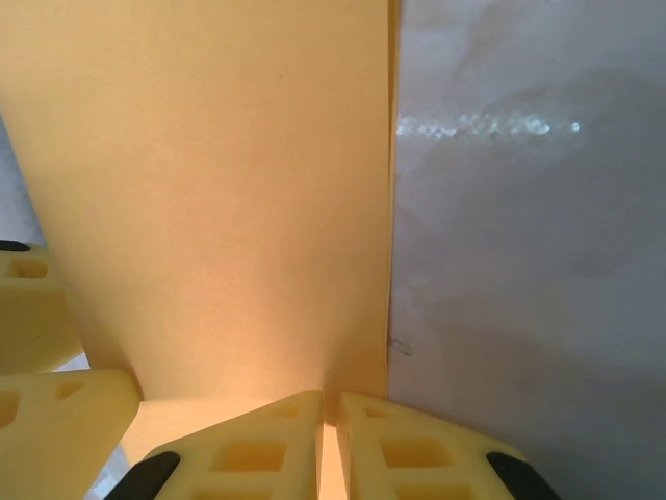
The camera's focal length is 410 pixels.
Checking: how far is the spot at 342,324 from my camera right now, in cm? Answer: 8.0 centimetres
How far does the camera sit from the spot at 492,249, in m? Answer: 0.062 metres
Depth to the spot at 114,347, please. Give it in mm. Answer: 99 millimetres
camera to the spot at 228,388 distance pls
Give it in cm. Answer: 9.7 centimetres
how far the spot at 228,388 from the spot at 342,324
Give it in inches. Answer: 1.4 inches
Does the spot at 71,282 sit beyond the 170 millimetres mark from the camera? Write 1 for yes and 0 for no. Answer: 0
